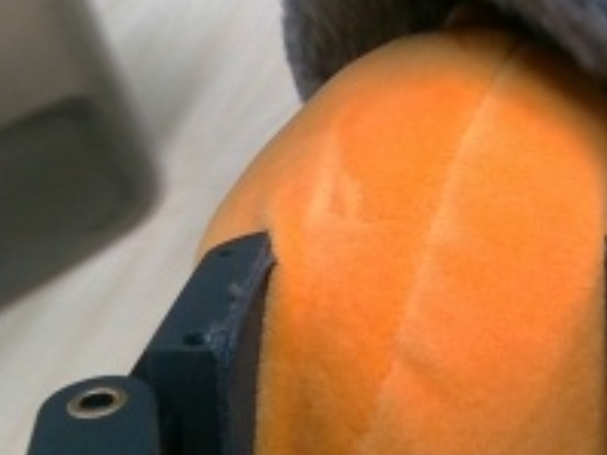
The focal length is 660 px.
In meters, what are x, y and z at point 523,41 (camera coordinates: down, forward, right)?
(-0.033, 0.114, 0.039)

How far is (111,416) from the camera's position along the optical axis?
0.219 ft

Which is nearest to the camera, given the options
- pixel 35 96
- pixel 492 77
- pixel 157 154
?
pixel 492 77

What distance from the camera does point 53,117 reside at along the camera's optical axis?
0.768 ft

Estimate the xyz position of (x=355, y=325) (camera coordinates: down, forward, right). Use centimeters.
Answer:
(1.2, 8.2, 0.7)

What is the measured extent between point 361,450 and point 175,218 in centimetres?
21.5

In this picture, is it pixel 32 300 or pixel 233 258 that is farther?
pixel 32 300

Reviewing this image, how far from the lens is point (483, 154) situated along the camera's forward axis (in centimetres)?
9.1

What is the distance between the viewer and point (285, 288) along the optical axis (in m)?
0.09

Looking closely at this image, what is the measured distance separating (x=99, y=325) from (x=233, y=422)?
19.0cm

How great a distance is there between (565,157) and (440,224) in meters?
0.02

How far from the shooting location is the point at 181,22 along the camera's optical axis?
1.277ft

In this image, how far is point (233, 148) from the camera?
30.3 cm

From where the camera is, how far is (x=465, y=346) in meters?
0.08

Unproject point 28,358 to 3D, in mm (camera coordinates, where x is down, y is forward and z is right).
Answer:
(48, 250, -99)

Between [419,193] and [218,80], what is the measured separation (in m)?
0.27

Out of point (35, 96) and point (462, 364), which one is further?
point (35, 96)

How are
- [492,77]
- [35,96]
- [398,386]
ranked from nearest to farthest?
[398,386] → [492,77] → [35,96]

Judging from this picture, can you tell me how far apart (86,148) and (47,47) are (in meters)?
0.04

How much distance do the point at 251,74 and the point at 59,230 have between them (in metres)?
0.13

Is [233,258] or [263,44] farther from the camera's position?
[263,44]

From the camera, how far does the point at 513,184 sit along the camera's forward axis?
0.295 feet

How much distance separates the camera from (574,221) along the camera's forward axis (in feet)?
0.29
